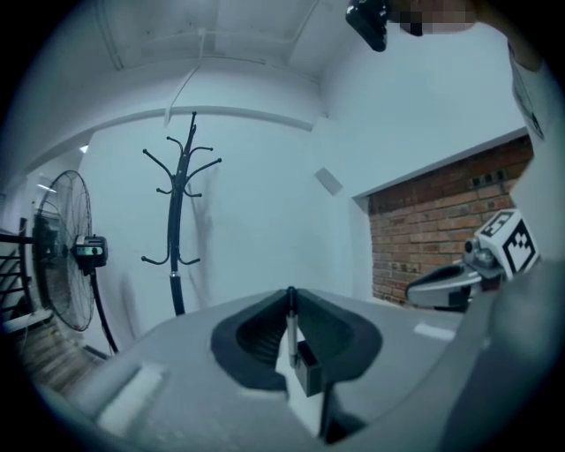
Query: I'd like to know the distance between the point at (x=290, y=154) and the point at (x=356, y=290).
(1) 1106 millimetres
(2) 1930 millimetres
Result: (1) 1106 millimetres
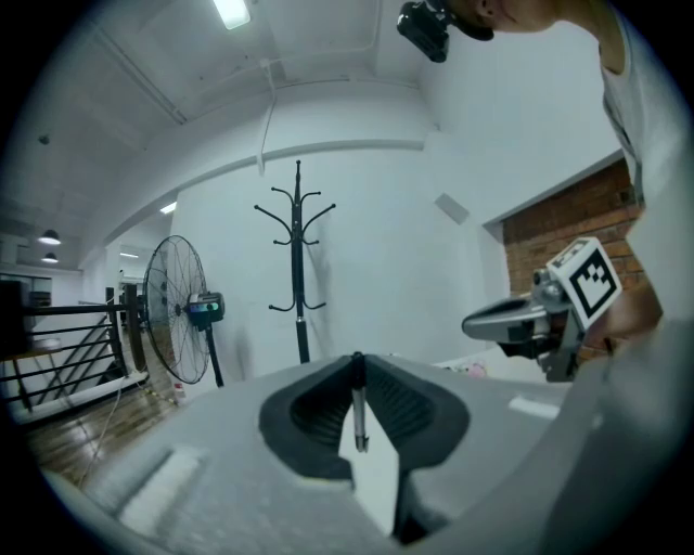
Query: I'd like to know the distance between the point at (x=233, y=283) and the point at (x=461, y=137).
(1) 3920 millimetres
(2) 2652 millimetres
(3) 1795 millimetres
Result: (3) 1795 millimetres
